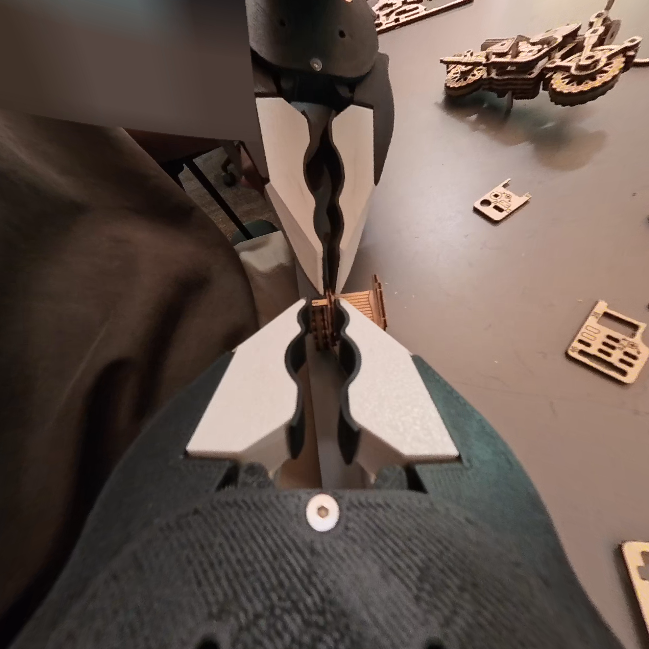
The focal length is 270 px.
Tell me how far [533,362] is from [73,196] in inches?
11.40

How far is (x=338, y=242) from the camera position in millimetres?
145

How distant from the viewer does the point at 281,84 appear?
137 mm

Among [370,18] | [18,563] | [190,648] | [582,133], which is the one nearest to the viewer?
[190,648]

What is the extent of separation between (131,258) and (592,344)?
28.1 centimetres

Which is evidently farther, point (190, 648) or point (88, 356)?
point (88, 356)

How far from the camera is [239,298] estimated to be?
0.244m

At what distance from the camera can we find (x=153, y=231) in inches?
8.26

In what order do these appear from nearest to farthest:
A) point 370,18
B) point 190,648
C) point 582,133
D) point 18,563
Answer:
point 190,648 → point 18,563 → point 370,18 → point 582,133

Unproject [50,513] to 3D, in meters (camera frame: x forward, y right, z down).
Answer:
(0.128, -0.129, 0.089)

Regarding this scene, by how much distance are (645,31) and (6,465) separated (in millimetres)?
492

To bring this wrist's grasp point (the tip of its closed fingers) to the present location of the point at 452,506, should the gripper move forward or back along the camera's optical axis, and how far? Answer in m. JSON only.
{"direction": "back", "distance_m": 0.102}

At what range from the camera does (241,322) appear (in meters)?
0.236

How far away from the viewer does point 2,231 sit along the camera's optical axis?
0.434 ft

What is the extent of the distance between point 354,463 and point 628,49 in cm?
29.3

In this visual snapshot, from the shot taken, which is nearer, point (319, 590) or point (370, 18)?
point (319, 590)

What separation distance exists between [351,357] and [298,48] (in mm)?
153

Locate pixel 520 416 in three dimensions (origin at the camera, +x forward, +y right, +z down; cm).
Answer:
(14.2, 10.2, 4.8)

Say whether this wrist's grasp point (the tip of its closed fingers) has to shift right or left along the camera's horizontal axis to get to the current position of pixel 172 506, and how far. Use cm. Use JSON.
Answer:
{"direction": "left", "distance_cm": 3.0}

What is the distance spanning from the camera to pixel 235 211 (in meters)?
1.341

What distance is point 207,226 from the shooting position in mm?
254

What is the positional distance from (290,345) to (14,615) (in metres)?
0.178

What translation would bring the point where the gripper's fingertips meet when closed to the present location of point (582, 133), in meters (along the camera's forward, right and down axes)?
(0.041, 0.183, -0.121)

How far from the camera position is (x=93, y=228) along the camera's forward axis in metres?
0.175

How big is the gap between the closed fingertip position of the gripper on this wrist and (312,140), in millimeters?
90

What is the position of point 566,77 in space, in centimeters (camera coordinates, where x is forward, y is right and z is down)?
(17.7, 15.7, -16.1)
